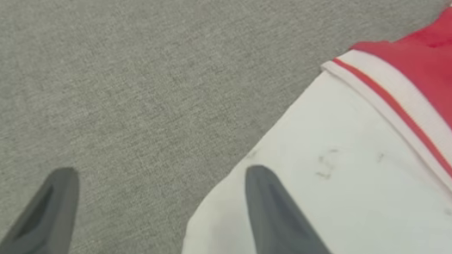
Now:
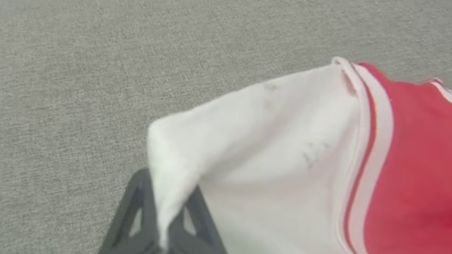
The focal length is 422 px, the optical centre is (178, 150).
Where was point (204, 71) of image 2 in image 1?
[106, 50]
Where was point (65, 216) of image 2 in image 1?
out of view
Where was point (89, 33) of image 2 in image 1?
out of view
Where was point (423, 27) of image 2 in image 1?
out of view
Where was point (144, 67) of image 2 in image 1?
[40, 60]
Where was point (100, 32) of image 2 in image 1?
out of view
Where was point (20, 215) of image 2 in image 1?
out of view
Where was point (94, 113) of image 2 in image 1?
out of view
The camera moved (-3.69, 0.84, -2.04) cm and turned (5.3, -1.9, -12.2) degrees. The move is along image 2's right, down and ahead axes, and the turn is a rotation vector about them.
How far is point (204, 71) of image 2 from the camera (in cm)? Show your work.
In image 1: (106, 50)
Lens distortion: small
Corrected for the turn = (106, 50) rotated by (-5.3, 1.9, 12.2) degrees = (140, 79)
Shift in x = 140 - 204 = -64 px
Pixels from centre = 140 - 178 = -38 px
Depth = (focal length * move right - pixels from centre * move ahead) / shift = (422 * (-3.69) - (-38) * (-2.04)) / (-64) = (-1557.18 - 77.52) / (-64) = -1634.7 / (-64) = 25.5 cm
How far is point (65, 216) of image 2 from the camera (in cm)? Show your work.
In image 1: out of view, so can't triangulate
Estimated depth ~ 19.5 cm
